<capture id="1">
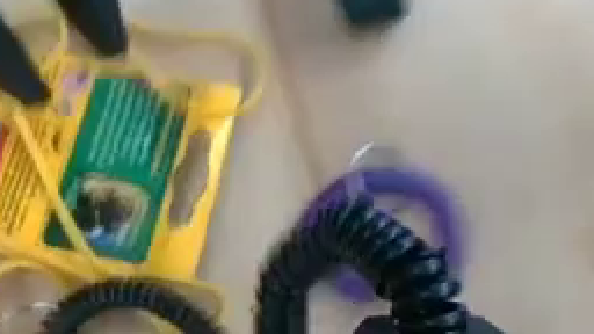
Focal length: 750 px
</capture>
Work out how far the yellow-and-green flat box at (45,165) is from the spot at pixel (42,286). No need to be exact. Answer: 0.04 meters
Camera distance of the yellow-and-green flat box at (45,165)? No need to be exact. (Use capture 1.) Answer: 0.25 meters
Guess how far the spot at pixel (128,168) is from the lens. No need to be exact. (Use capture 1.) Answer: 0.25 meters
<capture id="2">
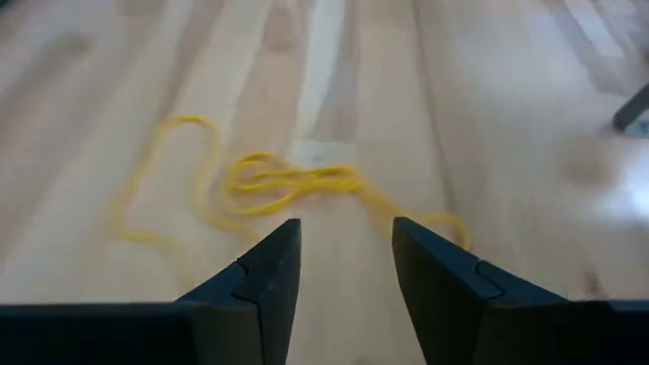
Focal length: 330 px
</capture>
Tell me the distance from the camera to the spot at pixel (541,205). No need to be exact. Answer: 0.20 meters
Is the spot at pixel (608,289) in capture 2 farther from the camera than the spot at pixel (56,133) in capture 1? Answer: no
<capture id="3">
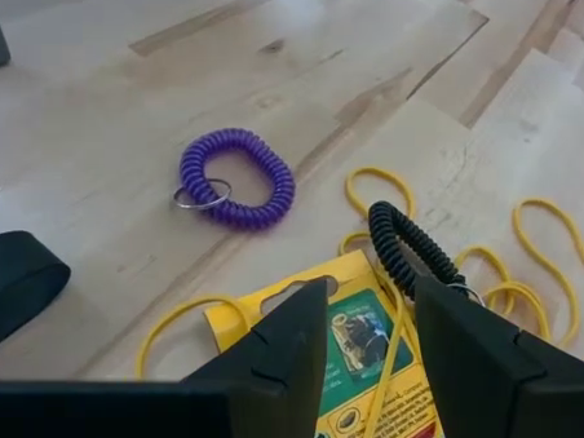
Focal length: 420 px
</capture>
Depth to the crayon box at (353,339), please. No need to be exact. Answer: 0.15 meters
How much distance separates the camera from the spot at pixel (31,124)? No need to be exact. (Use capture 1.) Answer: 0.26 meters
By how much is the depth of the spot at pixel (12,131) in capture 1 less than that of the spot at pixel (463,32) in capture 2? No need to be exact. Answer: 0.05 meters
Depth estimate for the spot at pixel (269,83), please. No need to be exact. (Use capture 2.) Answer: 0.25 meters
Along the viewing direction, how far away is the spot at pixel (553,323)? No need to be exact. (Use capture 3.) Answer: 0.19 meters
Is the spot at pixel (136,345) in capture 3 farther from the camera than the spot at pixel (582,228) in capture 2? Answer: no
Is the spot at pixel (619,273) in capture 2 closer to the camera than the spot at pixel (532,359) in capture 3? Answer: no
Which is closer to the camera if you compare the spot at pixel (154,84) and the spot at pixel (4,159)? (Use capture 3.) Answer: the spot at pixel (4,159)
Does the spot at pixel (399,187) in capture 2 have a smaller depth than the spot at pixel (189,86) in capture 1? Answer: yes
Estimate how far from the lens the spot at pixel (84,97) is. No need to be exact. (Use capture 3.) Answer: 0.21 meters
